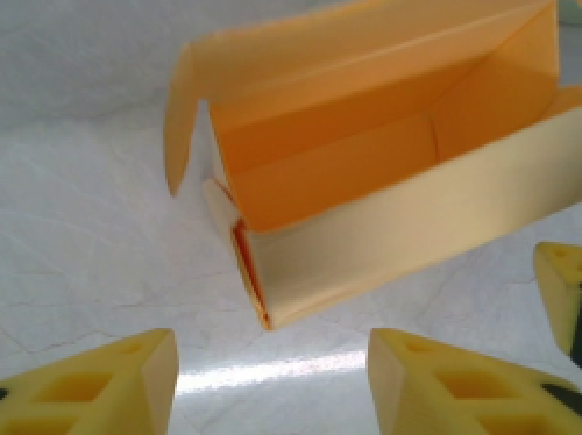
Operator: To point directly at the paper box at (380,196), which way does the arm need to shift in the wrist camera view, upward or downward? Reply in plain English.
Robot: Seen from the hand camera, aiming at the paper box at (380,196) calls for a shift up.
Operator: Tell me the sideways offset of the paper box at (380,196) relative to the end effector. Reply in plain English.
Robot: I need to move sideways to line up with the paper box at (380,196), and the move is 3.4 cm to the right.
